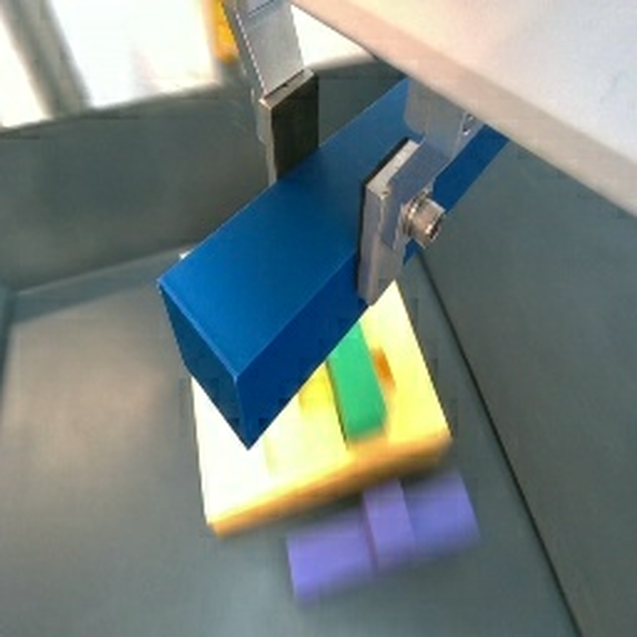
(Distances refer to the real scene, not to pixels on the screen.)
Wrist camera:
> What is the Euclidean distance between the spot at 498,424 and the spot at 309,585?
241 mm
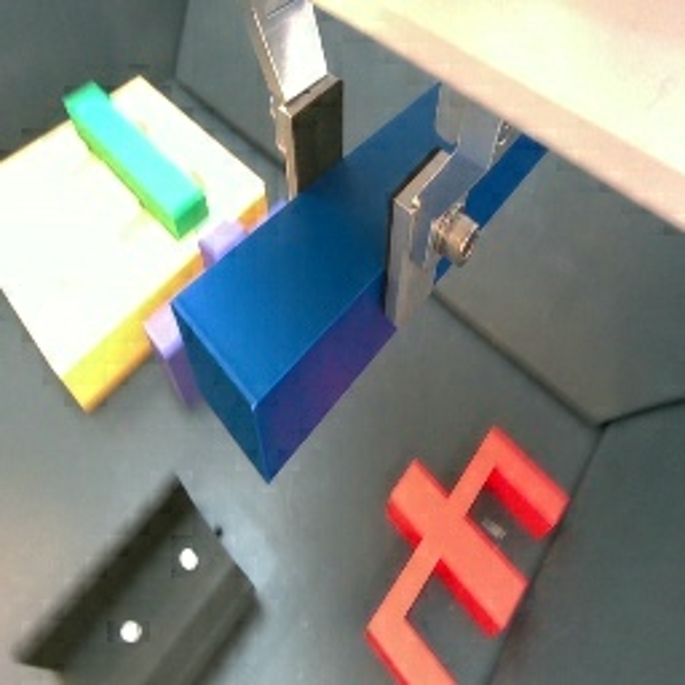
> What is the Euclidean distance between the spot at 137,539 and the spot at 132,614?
45 mm
